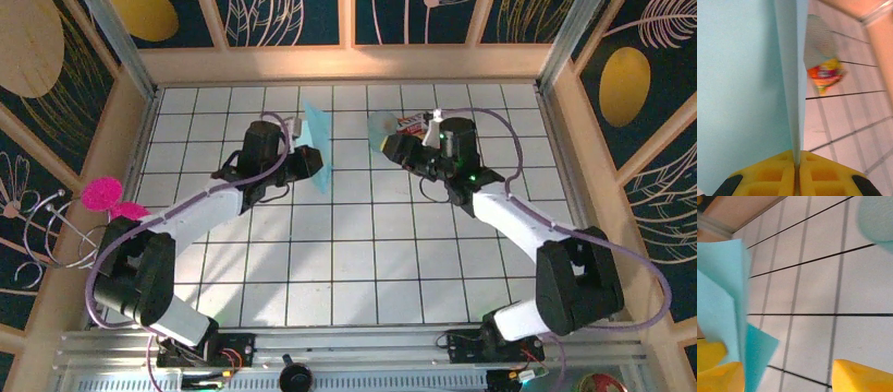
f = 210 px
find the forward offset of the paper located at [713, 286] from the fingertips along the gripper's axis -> 13.0 centimetres
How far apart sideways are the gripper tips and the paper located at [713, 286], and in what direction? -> left: 7.3 centimetres
